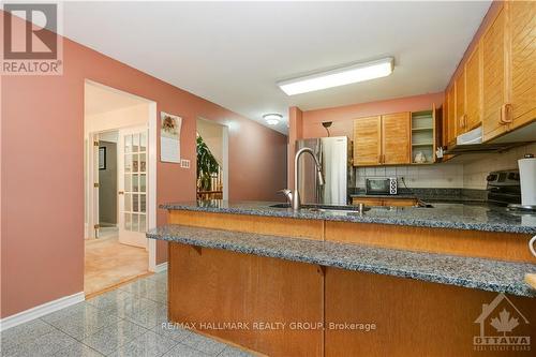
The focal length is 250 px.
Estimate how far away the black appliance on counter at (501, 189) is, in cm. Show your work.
Opposite edges: (503, 169), (503, 206)
Real span ≈ 30.5 cm
Span in pixels = 206 − 169 = 37 px
Depth = focal length × real span / span in pixels = 250 × 30.5 / 37 = 206.1 cm
